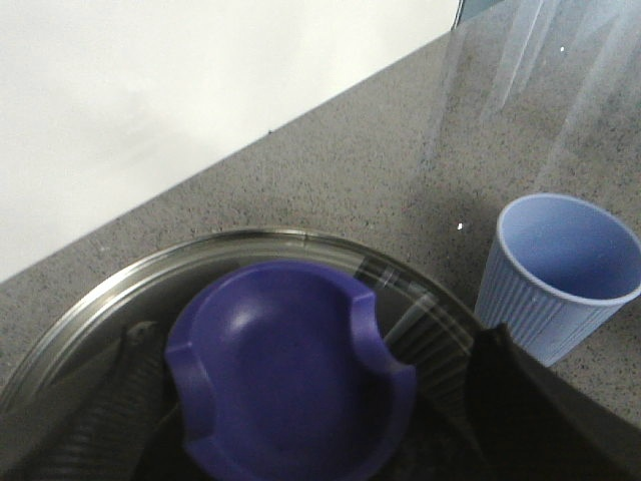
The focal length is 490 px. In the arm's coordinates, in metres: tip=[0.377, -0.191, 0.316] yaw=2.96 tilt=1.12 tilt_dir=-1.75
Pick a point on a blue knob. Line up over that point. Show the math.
Blue knob: pixel (285, 372)
Spot straight below the gripper: (317, 388)
Gap right in the image ≈ -0.009 m
Gap up in the image ≈ 0.003 m
Image right, in the arm's axes = (cos(yaw), sin(yaw)) = (cos(2.96), sin(2.96)) = (-0.984, 0.181)
Image up, in the arm's axes = (-sin(yaw), cos(yaw)) = (-0.181, -0.984)
Move = gap right × image right + gap up × image up = -0.009 × (-0.984, 0.181) + 0.003 × (-0.181, -0.984) = (0.008, -0.005) m
Target = tip + move = (0.377, -0.191) + (0.008, -0.005) = (0.385, -0.196) m
Distance to move = √(0.008² + (-0.005)²) = 0.009 m
Lined up before the move (within 0.02 m)? 0.009 < 0.02, so yes
